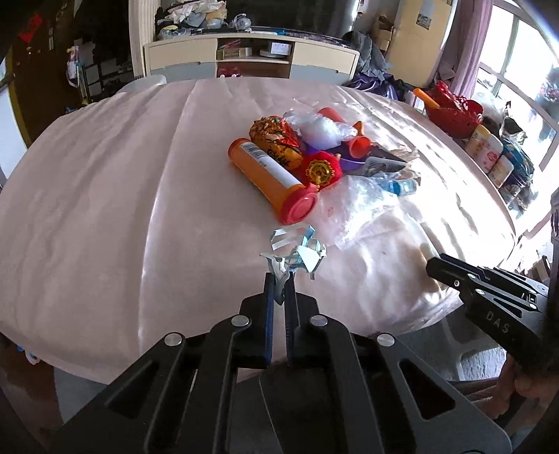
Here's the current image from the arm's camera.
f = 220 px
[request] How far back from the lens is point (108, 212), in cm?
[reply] Approximately 14.9 cm.
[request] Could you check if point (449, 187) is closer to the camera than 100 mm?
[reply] No.
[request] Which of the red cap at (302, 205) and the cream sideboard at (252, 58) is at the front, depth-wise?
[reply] The red cap.
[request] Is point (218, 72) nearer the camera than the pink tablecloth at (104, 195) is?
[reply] No.
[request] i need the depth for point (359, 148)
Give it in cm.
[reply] Approximately 21.1 cm.
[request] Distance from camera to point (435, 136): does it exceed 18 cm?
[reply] Yes.
